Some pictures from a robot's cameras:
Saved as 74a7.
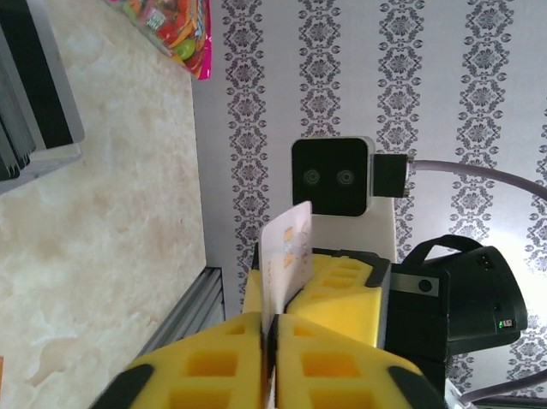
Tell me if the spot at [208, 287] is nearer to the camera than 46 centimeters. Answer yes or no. No
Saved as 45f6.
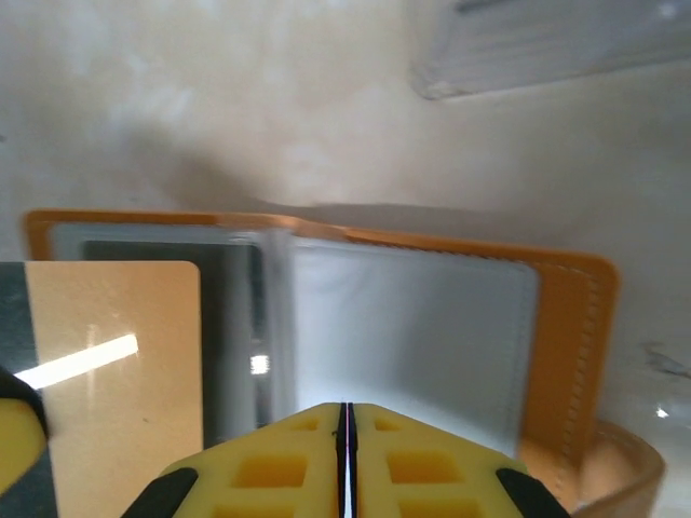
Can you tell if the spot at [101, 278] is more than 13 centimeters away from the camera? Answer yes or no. No
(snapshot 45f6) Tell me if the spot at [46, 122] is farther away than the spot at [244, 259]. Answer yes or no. Yes
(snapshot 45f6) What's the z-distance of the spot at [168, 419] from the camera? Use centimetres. Roughly 11.0 centimeters
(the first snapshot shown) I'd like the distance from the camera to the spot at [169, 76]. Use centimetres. Roughly 44.7 centimeters
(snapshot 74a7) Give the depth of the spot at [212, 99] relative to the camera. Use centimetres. Roughly 61.5 centimeters
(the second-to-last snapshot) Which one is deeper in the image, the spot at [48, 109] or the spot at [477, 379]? The spot at [477, 379]
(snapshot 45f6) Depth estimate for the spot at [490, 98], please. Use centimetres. Roughly 9.1 centimeters
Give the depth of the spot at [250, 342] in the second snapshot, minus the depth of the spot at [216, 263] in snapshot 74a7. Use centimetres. -56.5 centimeters
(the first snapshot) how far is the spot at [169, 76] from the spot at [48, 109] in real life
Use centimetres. Roughly 32.2 centimeters
